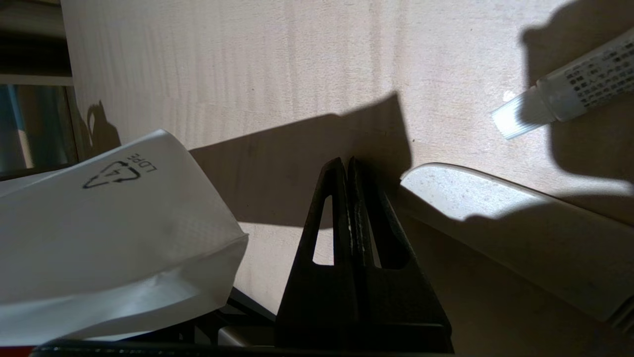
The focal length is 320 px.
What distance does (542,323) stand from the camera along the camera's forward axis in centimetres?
9.4

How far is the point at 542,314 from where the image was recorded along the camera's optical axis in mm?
94

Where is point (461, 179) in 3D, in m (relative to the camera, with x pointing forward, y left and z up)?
(0.100, -0.046, 0.000)

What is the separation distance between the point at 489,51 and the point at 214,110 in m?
0.137

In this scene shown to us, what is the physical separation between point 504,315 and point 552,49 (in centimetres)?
7.9

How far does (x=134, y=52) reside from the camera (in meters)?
0.221

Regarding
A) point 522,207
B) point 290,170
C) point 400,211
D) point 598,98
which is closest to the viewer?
point 598,98

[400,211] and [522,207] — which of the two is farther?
[400,211]

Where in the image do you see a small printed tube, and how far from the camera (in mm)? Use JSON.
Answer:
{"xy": [564, 94], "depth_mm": 71}

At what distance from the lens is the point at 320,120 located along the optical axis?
13.1 cm

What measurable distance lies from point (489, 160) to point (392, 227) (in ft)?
0.117

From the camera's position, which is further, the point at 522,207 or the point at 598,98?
the point at 522,207

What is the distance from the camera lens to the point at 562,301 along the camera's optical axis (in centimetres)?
9.0

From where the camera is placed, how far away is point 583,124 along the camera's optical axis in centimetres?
7.9

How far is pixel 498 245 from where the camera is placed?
9.7 cm

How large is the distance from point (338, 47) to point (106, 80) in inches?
9.23

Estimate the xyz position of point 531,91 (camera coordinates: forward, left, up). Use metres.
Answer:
(0.077, -0.052, 0.022)

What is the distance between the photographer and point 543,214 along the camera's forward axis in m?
0.088
